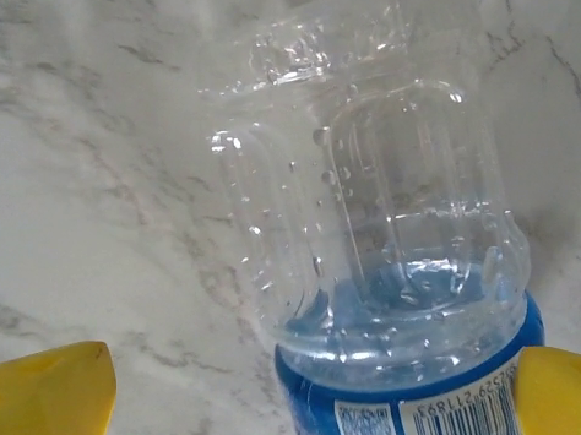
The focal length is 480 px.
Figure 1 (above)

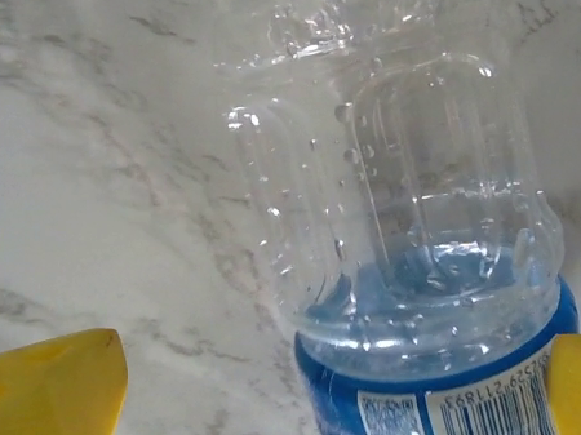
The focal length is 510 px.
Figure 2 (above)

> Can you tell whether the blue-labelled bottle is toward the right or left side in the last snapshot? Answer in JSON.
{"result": "right"}
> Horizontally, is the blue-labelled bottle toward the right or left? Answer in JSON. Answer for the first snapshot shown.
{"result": "right"}
